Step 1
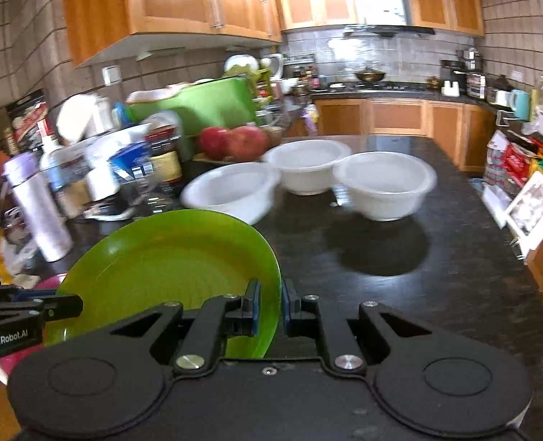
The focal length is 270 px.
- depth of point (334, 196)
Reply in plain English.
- The distance between the lens and point (334, 196) is 39.4 centimetres.
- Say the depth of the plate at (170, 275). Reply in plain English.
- The range from the camera to the plate at (170, 275) is 17.9 centimetres.
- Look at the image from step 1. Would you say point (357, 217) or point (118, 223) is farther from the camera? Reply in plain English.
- Ranking point (357, 217) and point (118, 223) by depth, the farther comes out as point (118, 223).
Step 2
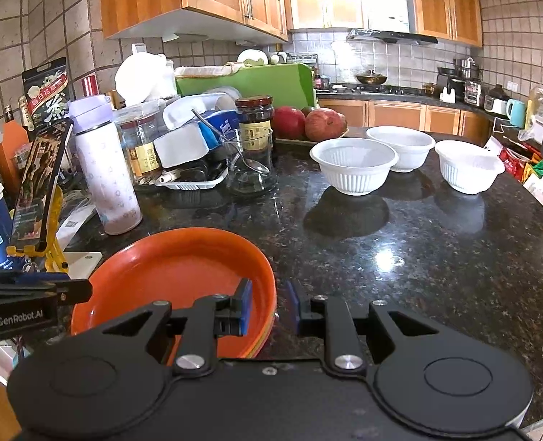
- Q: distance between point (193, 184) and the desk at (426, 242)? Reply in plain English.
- The desk at (426, 242) lies at a distance from point (193, 184) of about 33.5 centimetres.
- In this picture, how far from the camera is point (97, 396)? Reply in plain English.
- In this image, the depth of point (97, 396) is roughly 3.8 centimetres.
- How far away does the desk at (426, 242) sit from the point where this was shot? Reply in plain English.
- The image puts the desk at (426, 242) at a depth of 26.9 centimetres.
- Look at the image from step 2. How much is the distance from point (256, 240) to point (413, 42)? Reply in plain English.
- Going straight from point (256, 240) to point (413, 42) covers 308.4 centimetres.
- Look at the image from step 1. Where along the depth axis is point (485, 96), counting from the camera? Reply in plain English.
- From where the picture was taken, point (485, 96) is about 164.8 centimetres away.
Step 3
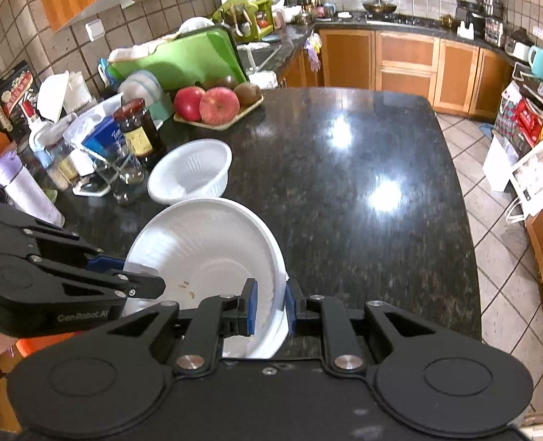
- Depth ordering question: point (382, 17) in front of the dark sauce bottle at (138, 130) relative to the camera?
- No.
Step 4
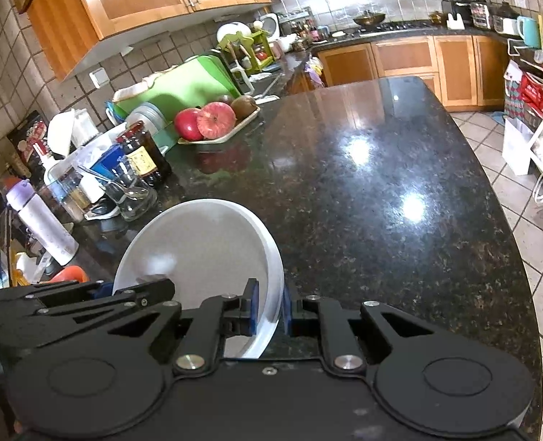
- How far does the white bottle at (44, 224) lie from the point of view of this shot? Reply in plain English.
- From the lens, the white bottle at (44, 224) is about 38.5 centimetres away.
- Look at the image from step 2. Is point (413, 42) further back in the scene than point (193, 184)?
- Yes.
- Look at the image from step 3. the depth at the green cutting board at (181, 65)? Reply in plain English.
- The image puts the green cutting board at (181, 65) at a depth of 59.7 centimetres.
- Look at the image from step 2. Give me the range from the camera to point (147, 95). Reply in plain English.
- Measured from the camera, point (147, 95) is 42.4 centimetres away.
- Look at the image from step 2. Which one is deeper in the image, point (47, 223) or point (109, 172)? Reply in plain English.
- In terms of distance to the camera, between point (109, 172) and point (47, 223) the larger belongs to point (109, 172).
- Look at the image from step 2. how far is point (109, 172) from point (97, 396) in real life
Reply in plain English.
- Point (109, 172) lies at a distance from point (97, 396) of about 32.8 centimetres.
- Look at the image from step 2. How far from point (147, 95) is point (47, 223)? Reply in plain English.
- From point (47, 223) to point (147, 95) it is 32.1 centimetres.
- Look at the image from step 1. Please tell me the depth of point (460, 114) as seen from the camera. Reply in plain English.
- Point (460, 114) appears at a camera distance of 193.0 centimetres.
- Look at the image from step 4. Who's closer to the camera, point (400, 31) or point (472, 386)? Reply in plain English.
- When point (400, 31) and point (472, 386) are compared by distance to the camera, the closer is point (472, 386).
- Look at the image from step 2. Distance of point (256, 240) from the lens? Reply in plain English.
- The z-distance from the camera to point (256, 240) is 30.4 centimetres.
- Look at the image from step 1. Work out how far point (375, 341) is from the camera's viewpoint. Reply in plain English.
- The distance between the lens and point (375, 341) is 6.8 centimetres.
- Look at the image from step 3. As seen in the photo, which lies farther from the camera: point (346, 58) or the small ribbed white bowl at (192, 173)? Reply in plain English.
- Comparing point (346, 58) with the small ribbed white bowl at (192, 173), the object at greater depth is point (346, 58).
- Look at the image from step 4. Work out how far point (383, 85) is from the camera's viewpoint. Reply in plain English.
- Point (383, 85) lies at roughly 48.0 centimetres from the camera.
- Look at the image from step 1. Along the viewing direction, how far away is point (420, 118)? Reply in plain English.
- Point (420, 118) appears at a camera distance of 209.9 centimetres.
